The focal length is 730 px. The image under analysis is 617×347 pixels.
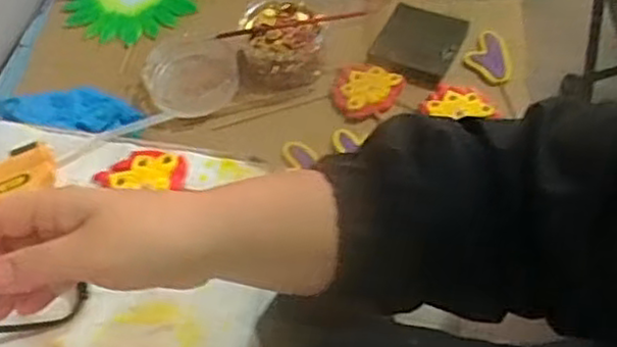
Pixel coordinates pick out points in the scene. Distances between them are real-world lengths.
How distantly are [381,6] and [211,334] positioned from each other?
528mm

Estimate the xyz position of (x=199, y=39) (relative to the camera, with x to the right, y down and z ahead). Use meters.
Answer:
(-0.131, -0.161, 0.871)

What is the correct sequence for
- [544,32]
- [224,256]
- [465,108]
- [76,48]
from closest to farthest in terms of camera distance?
[224,256], [465,108], [76,48], [544,32]

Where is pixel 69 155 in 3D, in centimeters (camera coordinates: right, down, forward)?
(-20.0, -1.5, 61.2)

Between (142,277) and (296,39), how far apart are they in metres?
0.506

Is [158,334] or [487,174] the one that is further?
[158,334]

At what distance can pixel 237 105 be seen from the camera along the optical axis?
0.834 meters

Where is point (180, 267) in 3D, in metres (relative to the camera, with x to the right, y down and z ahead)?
(-0.066, 0.048, 0.373)

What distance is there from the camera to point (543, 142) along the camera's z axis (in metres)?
0.382

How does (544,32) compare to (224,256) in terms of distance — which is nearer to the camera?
(224,256)

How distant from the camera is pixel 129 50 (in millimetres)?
884

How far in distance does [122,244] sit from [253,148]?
18.12 inches

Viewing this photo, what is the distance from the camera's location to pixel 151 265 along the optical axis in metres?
0.368

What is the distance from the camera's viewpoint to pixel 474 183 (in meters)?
0.377

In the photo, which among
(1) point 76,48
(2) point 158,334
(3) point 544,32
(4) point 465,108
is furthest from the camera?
(3) point 544,32

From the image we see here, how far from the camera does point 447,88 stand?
808 mm

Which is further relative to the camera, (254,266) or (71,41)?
(71,41)

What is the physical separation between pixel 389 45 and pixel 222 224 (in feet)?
1.694

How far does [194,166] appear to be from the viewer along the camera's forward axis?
590mm

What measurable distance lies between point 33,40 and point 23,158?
0.409m

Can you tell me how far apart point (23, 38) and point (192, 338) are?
592mm

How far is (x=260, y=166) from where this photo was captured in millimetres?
594

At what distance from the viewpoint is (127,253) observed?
1.187ft
